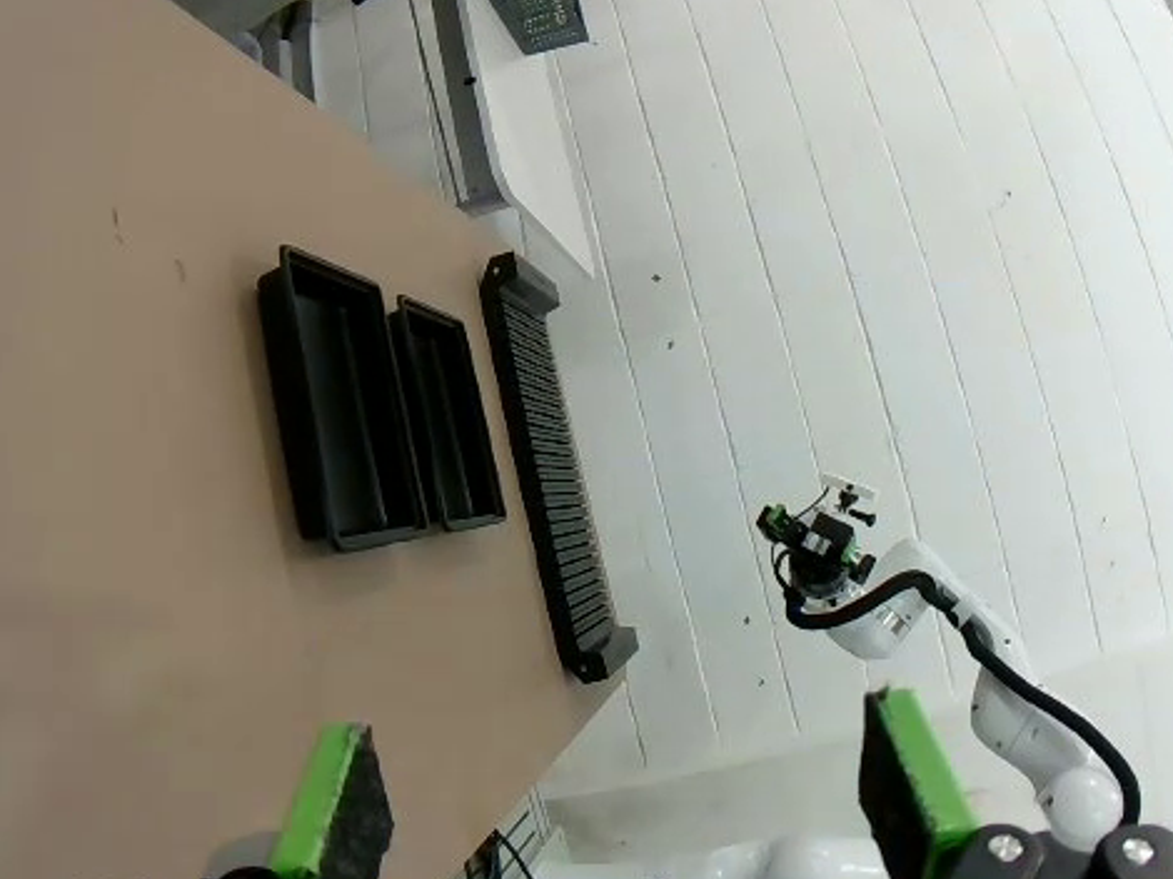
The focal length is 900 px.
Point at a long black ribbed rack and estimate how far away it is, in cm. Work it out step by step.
Position in the image: (515, 293)
Endpoints: (507, 256), (604, 677)
Size in pixels = √((604 - 507)² + (677 - 256)²) = 432 px
Real size ≈ 46.8 cm
Depth = focal length × real size / size in pixels = 900 × 46.8 / 432 = 97.5 cm
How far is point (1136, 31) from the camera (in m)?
1.971
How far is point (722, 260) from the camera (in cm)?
214.7
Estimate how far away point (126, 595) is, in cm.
34.7
